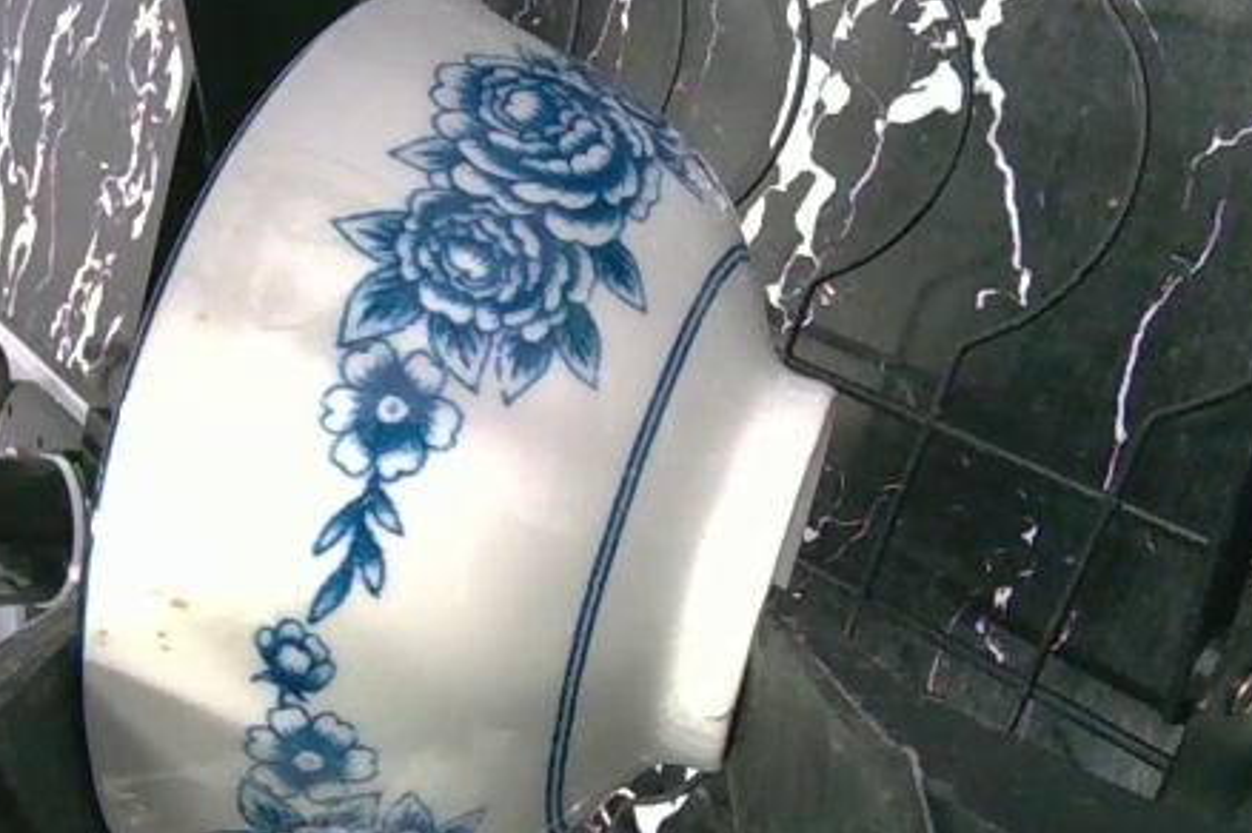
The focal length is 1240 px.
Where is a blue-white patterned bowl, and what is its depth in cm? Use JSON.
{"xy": [466, 446], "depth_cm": 10.7}
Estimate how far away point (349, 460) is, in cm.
10.6
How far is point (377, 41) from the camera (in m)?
0.120
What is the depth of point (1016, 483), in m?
0.235
